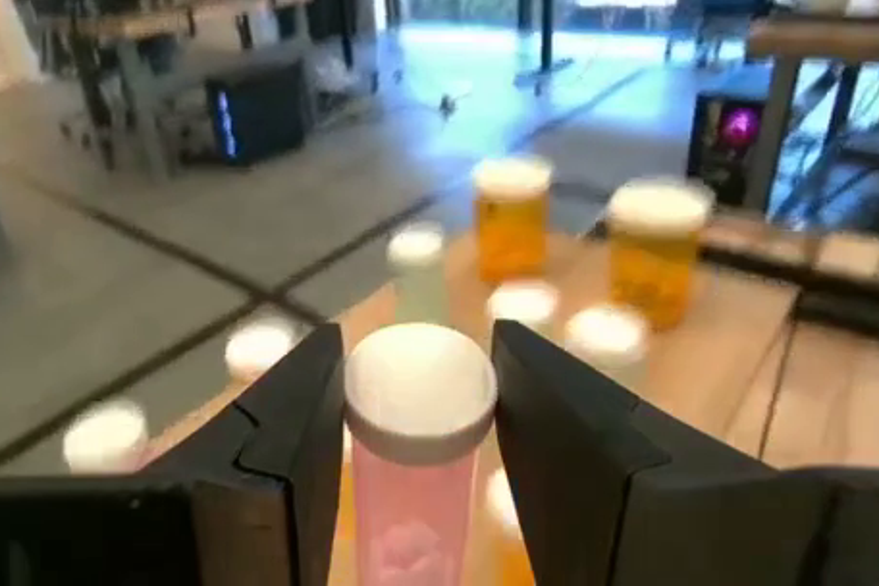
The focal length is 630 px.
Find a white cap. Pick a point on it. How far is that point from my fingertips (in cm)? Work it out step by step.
Where the fingertips would meet: pixel (413, 354), depth ≈ 11.0 cm
White cap: pixel (106, 432), depth ≈ 21.1 cm
Forward = object depth - fingertip depth = 21.1 - 11.0 = 10.1 cm
Right of the fingertips ≈ -9.4 cm
Down from the fingertips ≈ 4.5 cm
Straight-line distance = √(forward² + right² + down²) = √(10.1² + (-9.4)² + 4.5²) = 14.5 cm
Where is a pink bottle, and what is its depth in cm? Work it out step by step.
Location: (419, 372)
Edge pixels: (353, 454), (475, 454)
Apparent size = 475 - 353 = 122 px
Actual size ≈ 1.9 cm
Distance from the camera = focal length · actual size / apparent size = 630 · 1.9 / 122 = 9.8 cm
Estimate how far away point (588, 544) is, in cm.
6.9
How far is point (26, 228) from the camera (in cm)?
292.9
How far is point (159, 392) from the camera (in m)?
1.802
